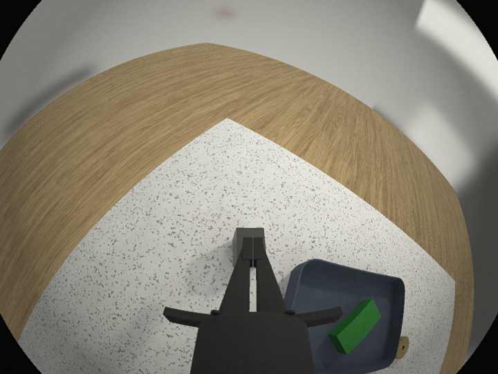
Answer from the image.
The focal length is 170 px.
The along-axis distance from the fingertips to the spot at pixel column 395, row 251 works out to 62 millimeters.
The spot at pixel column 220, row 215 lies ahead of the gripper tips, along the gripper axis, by 82 millimeters.
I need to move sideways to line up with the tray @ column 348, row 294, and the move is 136 millimeters to the right.
